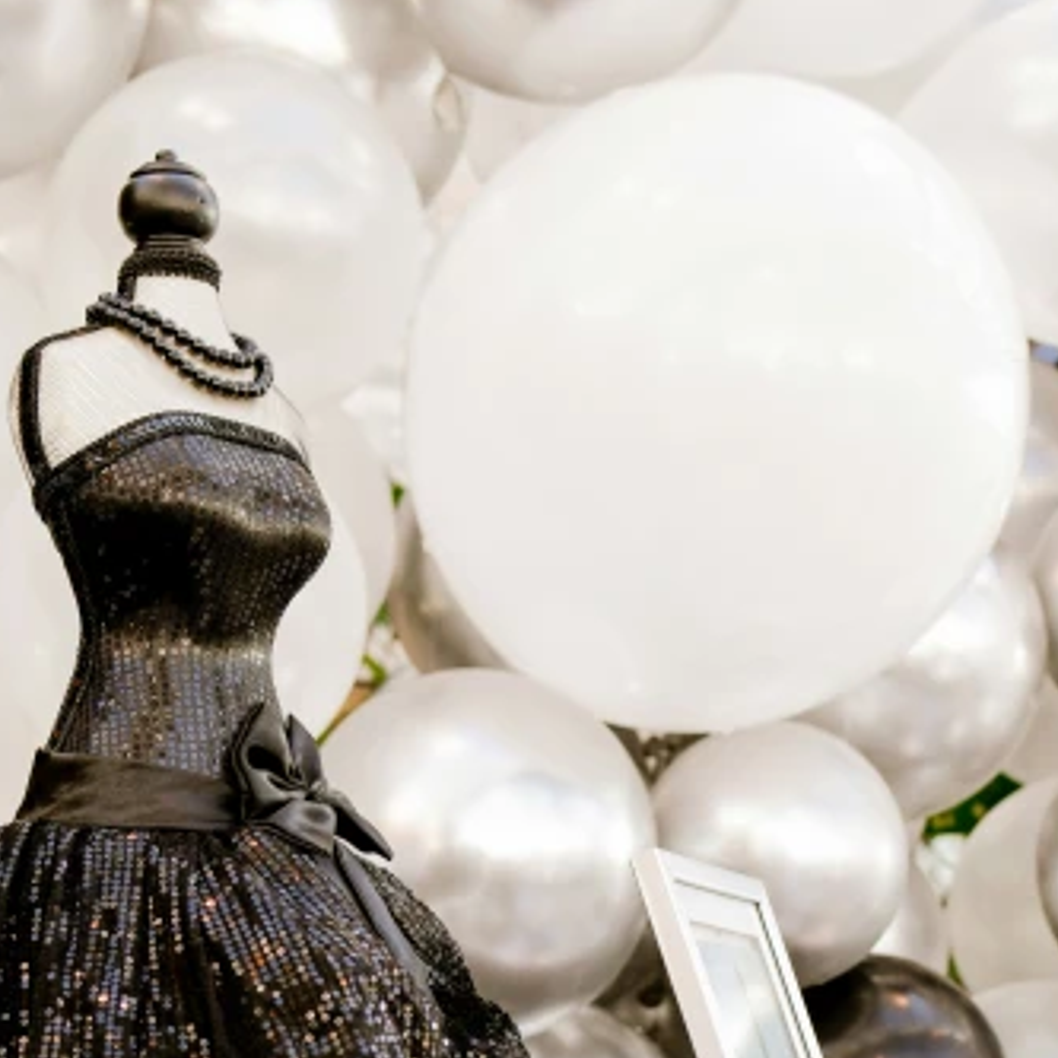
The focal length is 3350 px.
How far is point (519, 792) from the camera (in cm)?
192.4
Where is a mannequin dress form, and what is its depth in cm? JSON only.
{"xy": [166, 907], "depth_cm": 139.2}
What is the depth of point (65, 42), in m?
1.85
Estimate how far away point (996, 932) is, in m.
2.59
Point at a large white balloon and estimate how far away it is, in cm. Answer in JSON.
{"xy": [716, 401], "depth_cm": 180.2}
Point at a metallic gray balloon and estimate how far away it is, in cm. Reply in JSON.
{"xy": [506, 827], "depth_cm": 191.0}
